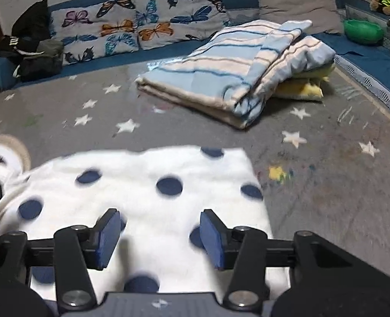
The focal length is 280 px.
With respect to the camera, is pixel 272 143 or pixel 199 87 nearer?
pixel 272 143

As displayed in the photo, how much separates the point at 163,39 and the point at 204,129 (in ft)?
4.874

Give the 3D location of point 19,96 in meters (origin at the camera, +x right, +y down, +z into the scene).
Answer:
(-0.338, -0.119, 0.465)

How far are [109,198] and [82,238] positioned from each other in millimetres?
116

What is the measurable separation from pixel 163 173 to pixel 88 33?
1.741 metres

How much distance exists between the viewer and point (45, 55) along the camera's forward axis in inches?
54.14

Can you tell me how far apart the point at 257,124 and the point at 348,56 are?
1.312 m

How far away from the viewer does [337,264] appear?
7.5 cm

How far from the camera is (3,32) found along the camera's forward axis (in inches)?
70.51

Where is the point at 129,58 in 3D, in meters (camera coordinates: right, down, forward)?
(-0.355, -0.559, 1.490)

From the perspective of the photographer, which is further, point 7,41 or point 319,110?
point 7,41

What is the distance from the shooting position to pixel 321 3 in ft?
5.345

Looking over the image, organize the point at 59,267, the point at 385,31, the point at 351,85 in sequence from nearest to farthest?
1. the point at 59,267
2. the point at 351,85
3. the point at 385,31

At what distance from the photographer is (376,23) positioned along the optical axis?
1.392 m

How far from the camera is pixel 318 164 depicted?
0.862 feet

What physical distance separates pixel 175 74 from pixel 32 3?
211.9 centimetres

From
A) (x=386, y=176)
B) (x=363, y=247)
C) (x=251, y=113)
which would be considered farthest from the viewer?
(x=251, y=113)

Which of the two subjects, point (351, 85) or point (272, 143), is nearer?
point (272, 143)

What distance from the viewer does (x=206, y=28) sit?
1.668 m

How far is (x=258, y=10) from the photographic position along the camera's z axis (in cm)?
175.5

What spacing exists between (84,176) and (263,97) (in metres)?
0.216

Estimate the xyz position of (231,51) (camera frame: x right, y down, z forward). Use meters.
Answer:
(0.050, -0.137, 0.349)

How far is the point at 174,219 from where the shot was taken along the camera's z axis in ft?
0.620
